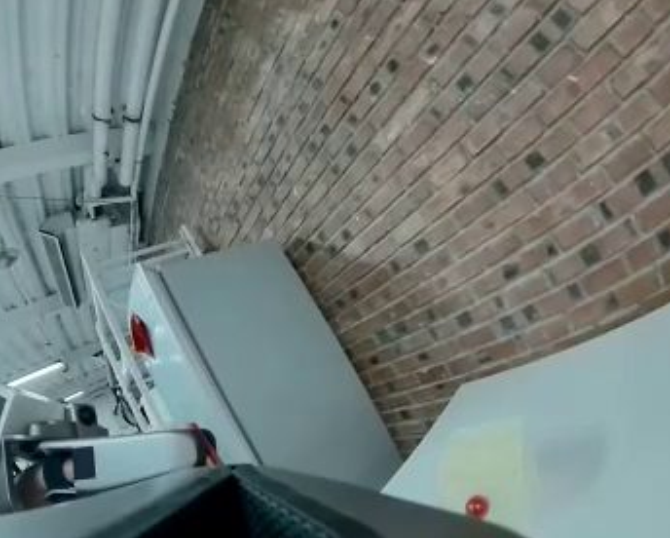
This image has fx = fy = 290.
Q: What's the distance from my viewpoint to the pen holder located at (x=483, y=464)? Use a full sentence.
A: The estimated depth of the pen holder located at (x=483, y=464) from the camera is 379 millimetres.
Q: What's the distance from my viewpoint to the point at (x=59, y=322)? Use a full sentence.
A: The estimated depth of the point at (x=59, y=322) from the camera is 2461 millimetres.
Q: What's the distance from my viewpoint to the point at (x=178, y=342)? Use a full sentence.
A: The estimated depth of the point at (x=178, y=342) from the camera is 670 millimetres.
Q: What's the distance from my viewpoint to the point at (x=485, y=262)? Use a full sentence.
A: The estimated depth of the point at (x=485, y=262) from the camera is 776 millimetres.
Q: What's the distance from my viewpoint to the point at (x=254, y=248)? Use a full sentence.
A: The estimated depth of the point at (x=254, y=248) from the camera is 1034 millimetres.
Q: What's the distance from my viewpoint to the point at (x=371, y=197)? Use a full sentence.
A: The estimated depth of the point at (x=371, y=197) from the camera is 932 millimetres.
